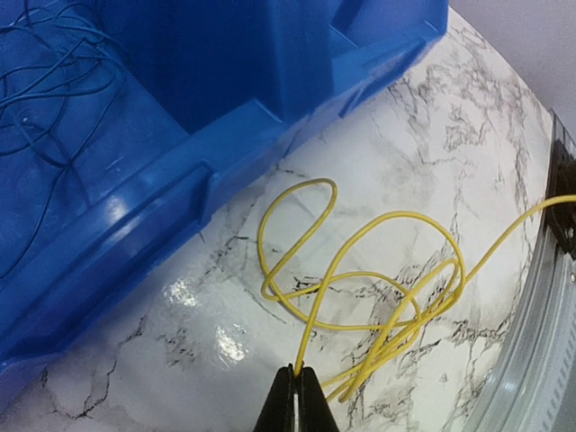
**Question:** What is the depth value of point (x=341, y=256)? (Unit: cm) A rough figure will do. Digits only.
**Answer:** 14

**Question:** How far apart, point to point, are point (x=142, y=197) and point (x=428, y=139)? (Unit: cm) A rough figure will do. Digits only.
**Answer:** 19

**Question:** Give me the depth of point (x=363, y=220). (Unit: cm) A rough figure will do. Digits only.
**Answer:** 15

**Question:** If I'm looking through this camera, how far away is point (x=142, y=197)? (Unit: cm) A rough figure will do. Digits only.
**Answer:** 7

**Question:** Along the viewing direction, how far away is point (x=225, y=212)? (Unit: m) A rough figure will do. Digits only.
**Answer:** 0.13

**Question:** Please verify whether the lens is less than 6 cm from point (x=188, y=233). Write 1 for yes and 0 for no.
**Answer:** 0

